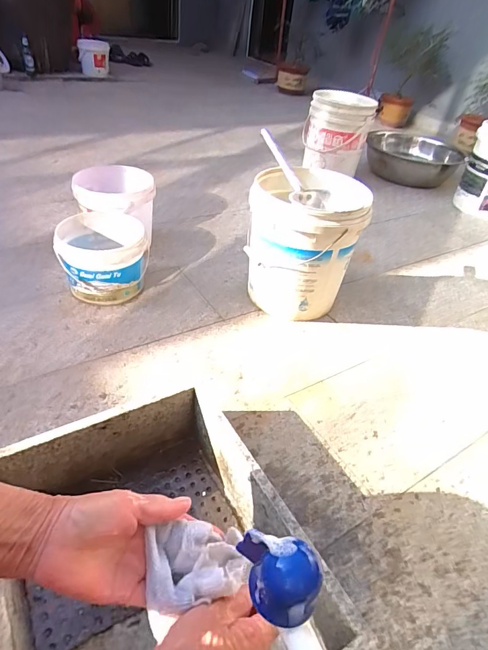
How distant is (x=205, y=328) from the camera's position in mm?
1127

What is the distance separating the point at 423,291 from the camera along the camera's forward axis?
1.427 m

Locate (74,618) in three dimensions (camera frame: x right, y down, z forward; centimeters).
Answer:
(-26.1, 45.3, 63.0)

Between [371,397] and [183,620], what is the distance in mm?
774

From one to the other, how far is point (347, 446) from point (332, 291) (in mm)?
466

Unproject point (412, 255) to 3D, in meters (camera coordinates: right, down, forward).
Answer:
(0.676, -0.279, 1.640)

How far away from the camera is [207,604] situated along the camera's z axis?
0.323 meters

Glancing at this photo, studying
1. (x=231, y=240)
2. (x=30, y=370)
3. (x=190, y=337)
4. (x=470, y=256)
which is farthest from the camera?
(x=470, y=256)

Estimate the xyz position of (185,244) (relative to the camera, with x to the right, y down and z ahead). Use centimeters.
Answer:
(-21.3, -29.1, 148.0)

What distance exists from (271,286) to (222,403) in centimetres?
39.2

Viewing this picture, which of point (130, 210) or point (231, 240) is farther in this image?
point (231, 240)

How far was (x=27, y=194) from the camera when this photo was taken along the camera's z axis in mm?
1661

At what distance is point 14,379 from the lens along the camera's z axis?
91.0 cm

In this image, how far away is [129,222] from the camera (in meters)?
1.214

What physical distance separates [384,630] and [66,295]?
1046mm

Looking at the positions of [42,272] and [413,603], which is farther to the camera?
[42,272]

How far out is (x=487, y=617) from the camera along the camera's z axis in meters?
0.641

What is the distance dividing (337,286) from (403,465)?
517 millimetres

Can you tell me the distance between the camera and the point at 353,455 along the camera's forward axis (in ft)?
2.806

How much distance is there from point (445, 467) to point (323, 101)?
72.83 inches

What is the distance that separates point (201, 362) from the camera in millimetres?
1011

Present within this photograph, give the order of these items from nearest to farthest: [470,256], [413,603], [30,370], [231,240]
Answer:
1. [413,603]
2. [30,370]
3. [231,240]
4. [470,256]

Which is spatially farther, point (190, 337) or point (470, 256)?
point (470, 256)
